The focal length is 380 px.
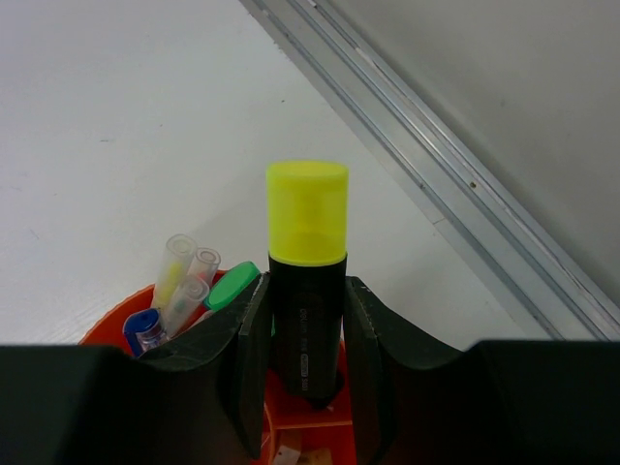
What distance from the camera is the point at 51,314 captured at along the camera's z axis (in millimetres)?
270

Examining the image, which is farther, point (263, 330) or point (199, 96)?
point (199, 96)

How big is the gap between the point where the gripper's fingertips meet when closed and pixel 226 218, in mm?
166

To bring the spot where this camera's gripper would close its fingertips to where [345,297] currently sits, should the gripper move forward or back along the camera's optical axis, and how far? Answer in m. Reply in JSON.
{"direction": "back", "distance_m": 0.028}

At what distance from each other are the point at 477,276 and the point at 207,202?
22.6 cm

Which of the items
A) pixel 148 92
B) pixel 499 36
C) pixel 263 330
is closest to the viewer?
pixel 263 330

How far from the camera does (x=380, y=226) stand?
0.305m

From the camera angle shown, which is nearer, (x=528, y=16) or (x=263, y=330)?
(x=263, y=330)

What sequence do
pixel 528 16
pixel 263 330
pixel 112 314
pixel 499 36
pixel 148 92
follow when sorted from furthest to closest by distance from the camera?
pixel 148 92, pixel 499 36, pixel 528 16, pixel 112 314, pixel 263 330

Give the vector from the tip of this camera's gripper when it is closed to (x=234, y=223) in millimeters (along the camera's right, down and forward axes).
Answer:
(-56, -27, 150)

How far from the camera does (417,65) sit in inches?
15.07

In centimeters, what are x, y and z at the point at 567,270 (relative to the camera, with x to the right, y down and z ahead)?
(22.4, 3.4, 32.5)

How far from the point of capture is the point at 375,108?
0.362 metres

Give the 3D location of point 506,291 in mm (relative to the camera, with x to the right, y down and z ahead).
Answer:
(164, 50, 312)

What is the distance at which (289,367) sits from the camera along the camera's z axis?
0.139m

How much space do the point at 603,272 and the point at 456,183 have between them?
15.5cm

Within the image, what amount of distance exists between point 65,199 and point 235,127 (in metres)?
0.147

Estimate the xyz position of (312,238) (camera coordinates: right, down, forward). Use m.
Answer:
(0.002, 0.003, 0.124)

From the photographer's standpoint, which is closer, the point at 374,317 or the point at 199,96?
the point at 374,317

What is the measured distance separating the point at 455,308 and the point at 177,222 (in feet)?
0.732

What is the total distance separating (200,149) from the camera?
31.8 cm

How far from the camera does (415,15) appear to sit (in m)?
0.353

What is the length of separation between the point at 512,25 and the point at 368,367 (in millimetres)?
336

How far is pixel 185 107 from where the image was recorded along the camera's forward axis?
33.1 centimetres

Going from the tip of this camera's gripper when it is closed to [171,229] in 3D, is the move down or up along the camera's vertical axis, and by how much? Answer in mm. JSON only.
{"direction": "up", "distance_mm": 22}

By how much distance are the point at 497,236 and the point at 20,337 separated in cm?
37.7

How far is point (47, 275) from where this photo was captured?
27.9 cm
